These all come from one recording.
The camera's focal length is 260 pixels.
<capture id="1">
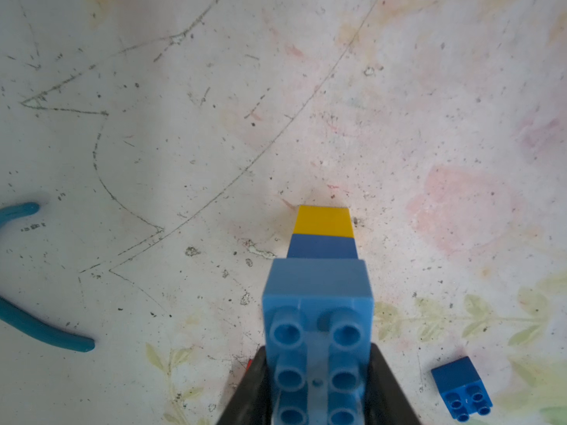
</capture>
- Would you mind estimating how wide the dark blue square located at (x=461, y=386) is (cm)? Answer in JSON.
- {"value_cm": 3.1}
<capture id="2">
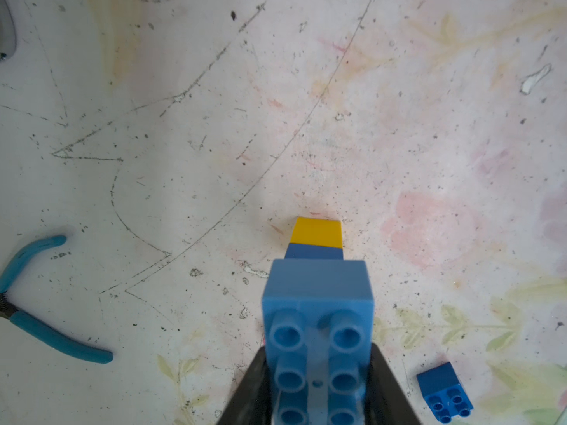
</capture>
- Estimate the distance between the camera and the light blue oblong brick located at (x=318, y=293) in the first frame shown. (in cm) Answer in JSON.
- {"value_cm": 7.4}
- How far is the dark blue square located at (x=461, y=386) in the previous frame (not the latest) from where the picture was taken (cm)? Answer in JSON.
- {"value_cm": 19.4}
